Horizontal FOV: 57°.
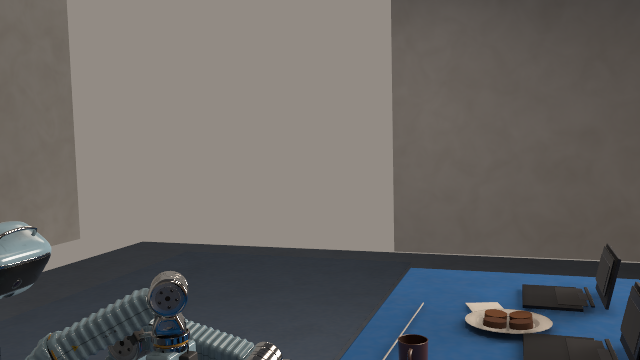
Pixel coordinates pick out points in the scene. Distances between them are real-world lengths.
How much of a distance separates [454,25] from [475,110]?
0.983 meters

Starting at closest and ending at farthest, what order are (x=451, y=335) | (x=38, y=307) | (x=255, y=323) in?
(x=451, y=335) → (x=255, y=323) → (x=38, y=307)

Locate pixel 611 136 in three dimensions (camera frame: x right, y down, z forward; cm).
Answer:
(307.2, -45.8, 624.1)

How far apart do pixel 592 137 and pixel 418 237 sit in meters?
2.183

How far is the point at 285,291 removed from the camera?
5.406 m

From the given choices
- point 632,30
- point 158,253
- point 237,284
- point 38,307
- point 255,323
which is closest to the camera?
point 255,323

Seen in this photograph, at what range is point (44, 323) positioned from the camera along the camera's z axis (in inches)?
182.64

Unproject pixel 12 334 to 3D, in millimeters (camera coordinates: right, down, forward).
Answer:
(-2282, 1147, 4396)

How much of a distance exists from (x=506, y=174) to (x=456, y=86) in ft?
3.726

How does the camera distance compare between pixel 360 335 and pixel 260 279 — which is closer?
pixel 360 335

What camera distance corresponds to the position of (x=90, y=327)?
3.361ft

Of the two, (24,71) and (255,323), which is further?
(24,71)

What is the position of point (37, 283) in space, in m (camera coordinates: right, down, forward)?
(-2.834, 1.038, 5.942)

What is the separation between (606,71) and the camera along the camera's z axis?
244.26 inches

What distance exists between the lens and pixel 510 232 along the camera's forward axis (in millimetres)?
6650

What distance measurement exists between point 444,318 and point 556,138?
188.12 inches

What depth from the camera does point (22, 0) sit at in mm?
7495

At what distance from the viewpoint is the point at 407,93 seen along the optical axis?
6.884 metres

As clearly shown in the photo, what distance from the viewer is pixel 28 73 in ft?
24.904

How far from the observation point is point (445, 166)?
6.817 m

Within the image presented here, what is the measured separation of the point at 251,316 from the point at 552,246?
3618 mm

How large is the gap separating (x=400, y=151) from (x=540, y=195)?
1.627m
